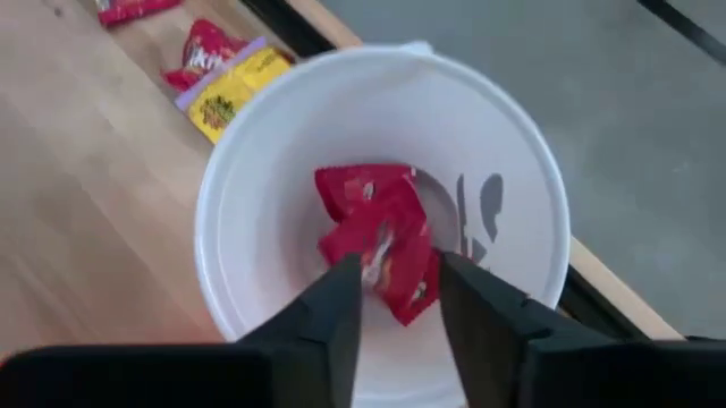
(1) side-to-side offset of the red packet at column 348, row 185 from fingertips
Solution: 2.4 cm left.
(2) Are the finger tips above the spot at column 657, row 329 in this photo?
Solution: Yes.
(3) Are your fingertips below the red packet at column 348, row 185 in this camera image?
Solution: Yes.
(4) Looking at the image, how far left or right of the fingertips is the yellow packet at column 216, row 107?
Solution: 12.2 cm left.
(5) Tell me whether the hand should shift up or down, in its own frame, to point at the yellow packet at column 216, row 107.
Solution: Up.
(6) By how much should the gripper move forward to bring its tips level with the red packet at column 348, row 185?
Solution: About 13.2 cm.
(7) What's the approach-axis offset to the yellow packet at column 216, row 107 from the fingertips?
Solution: About 17.5 cm.
